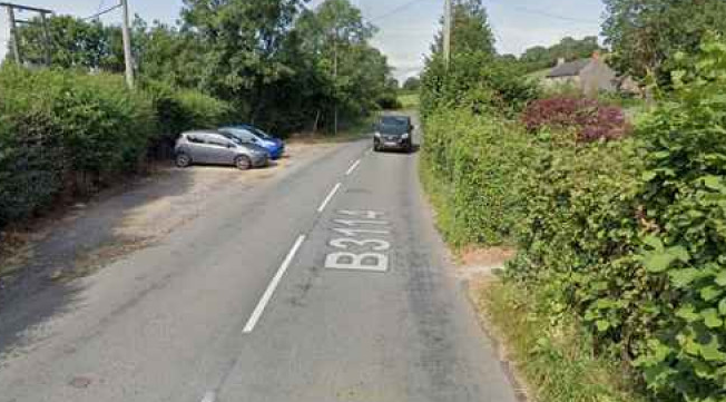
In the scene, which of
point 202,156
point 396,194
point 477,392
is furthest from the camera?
point 202,156

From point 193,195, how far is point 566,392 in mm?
11562

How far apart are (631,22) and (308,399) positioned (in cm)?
5127

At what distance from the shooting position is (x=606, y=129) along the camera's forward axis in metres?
8.45

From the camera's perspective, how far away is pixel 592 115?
388 inches

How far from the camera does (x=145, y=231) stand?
31.4 feet

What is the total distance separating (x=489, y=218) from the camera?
764cm

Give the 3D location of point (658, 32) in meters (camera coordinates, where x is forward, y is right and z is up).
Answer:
(39.47, 26.84, 15.33)

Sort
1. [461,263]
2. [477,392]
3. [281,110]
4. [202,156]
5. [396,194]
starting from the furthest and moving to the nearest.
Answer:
[281,110], [202,156], [396,194], [461,263], [477,392]

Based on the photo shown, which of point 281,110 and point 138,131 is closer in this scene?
point 138,131

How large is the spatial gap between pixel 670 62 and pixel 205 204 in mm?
11096

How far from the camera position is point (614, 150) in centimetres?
410

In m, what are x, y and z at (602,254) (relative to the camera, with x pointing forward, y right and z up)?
(3.66, 1.95, -0.42)

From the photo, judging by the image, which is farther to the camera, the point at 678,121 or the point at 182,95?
the point at 182,95

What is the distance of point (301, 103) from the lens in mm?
33297

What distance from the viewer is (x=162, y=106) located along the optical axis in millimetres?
18709

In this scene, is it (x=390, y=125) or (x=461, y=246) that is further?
(x=390, y=125)

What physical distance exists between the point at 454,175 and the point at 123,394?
7.13 m

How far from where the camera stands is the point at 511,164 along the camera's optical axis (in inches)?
261

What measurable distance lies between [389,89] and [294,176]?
205ft

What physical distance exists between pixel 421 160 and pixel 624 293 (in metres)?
14.6

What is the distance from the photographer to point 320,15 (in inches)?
1939

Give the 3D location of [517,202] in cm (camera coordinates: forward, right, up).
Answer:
(600, 206, 0)
